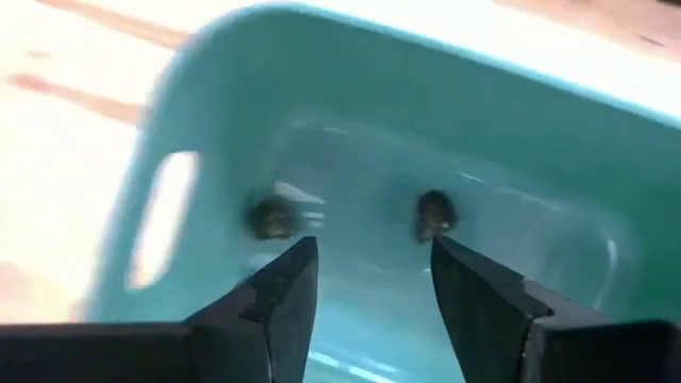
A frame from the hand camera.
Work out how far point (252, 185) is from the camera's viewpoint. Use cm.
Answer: I'd estimate 16.6 cm.
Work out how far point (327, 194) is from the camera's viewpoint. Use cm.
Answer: I'd estimate 16.5 cm.
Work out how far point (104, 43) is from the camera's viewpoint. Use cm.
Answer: I'd estimate 17.7 cm.
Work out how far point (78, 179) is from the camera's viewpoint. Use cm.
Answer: I'd estimate 18.1 cm.
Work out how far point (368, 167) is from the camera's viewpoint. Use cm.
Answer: I'd estimate 16.2 cm.
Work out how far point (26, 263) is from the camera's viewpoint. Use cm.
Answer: I'd estimate 18.5 cm.
